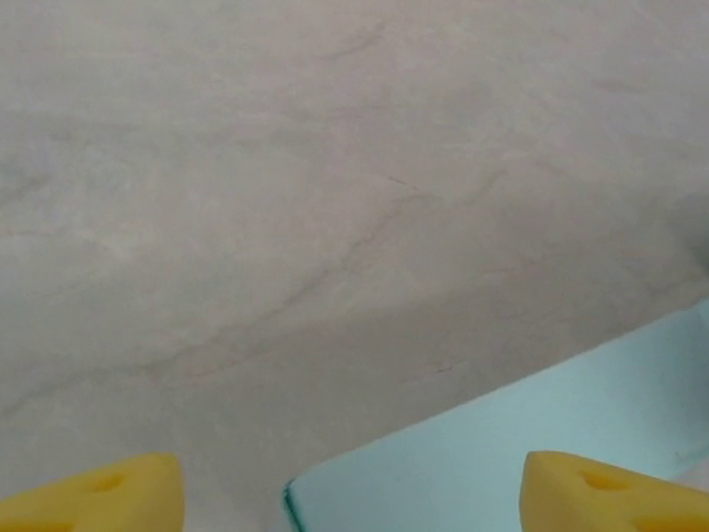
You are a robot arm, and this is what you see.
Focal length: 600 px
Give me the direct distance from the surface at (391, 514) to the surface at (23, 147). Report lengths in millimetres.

Approximately 280 millimetres

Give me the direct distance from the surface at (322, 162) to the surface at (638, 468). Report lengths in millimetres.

Approximately 232 millimetres

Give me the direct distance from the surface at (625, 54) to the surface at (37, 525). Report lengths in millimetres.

Approximately 484 millimetres

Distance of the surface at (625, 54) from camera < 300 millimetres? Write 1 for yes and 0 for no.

0

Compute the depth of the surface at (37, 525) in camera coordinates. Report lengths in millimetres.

Approximately 70 millimetres

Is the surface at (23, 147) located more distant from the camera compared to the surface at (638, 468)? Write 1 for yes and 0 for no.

1

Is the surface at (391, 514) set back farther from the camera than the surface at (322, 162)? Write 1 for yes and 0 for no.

0

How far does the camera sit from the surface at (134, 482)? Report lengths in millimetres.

Approximately 78 millimetres

